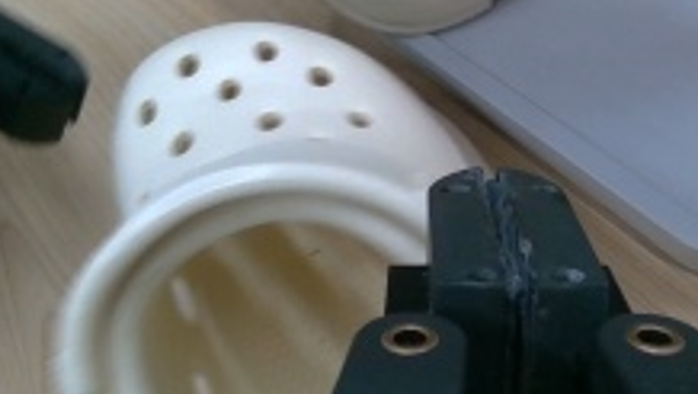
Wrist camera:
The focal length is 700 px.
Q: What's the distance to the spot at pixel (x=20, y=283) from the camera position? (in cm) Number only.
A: 28
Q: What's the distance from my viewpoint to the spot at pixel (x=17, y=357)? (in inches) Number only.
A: 10
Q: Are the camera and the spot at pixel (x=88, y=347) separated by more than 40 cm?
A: No
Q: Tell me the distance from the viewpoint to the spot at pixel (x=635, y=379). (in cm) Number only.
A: 6
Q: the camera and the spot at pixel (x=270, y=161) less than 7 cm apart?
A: No
